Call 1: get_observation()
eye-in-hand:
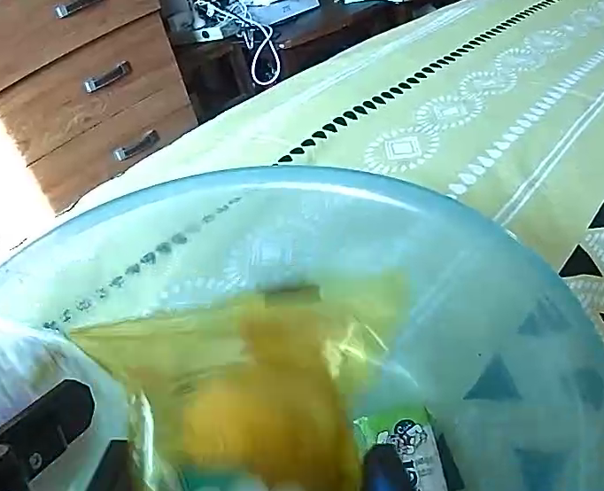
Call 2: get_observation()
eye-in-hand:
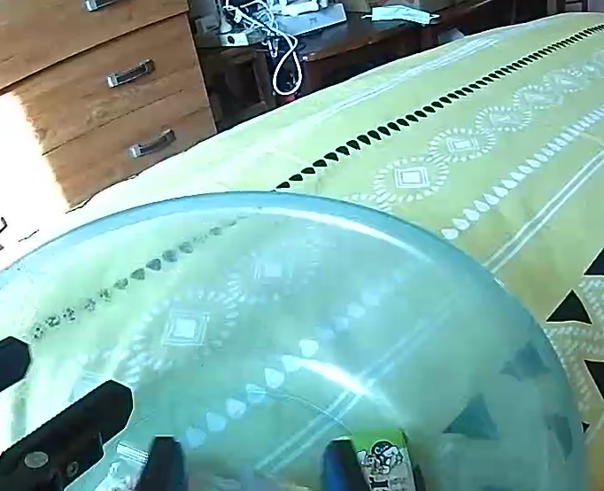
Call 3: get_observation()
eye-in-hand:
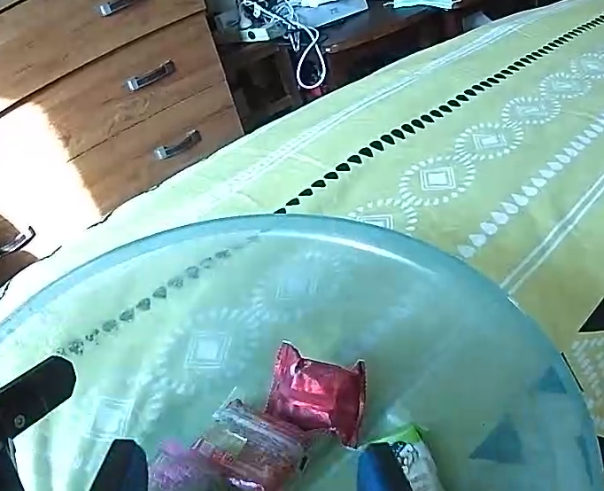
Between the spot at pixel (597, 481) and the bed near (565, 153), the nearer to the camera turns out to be the spot at pixel (597, 481).
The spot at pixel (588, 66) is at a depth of 0.694 metres.
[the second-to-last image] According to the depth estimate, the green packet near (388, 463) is 0.297 metres from the camera.
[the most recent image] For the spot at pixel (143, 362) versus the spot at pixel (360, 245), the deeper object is the spot at pixel (143, 362).
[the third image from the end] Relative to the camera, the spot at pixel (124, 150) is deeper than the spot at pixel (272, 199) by 0.817 metres.
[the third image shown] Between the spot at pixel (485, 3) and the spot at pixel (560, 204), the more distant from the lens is the spot at pixel (485, 3).
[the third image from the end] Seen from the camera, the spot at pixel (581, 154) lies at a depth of 0.505 metres.
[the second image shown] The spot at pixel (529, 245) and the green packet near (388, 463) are 0.270 metres apart.
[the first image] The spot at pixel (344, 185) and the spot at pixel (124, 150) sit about 0.952 metres from each other.
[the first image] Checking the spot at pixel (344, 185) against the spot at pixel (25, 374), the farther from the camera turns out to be the spot at pixel (344, 185).
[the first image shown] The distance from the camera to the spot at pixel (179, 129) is 1.230 metres.
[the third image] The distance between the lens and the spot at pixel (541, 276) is 0.424 metres.
